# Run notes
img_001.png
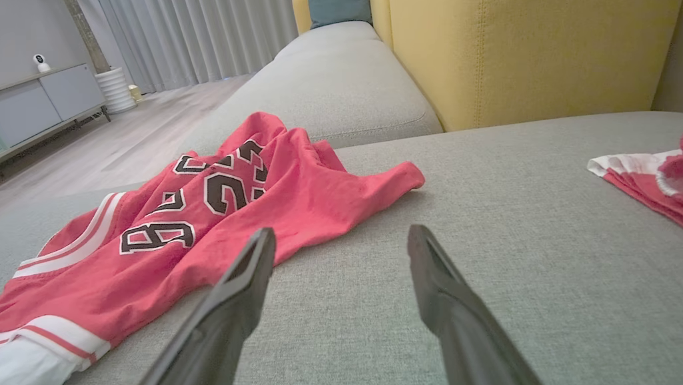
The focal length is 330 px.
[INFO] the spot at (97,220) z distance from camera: 27.7 centimetres
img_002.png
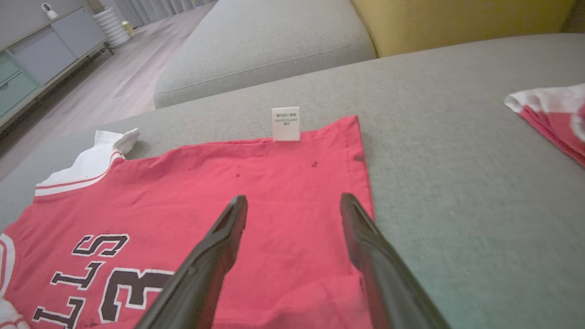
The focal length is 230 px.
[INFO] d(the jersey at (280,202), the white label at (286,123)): 8.0 centimetres
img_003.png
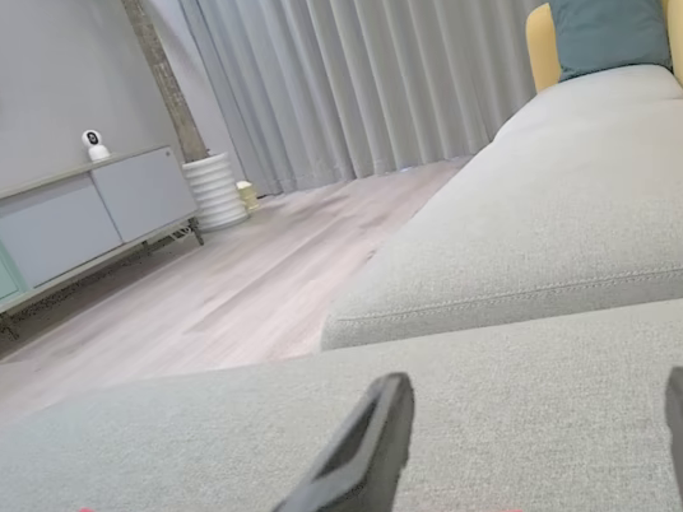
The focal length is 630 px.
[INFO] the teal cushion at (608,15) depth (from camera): 249.2 centimetres
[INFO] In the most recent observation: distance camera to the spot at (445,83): 384.9 centimetres
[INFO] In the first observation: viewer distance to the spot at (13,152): 207.7 centimetres
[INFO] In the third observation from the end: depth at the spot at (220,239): 25.0 centimetres
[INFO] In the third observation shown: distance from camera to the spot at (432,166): 386.9 centimetres
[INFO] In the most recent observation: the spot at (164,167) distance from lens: 338.5 centimetres
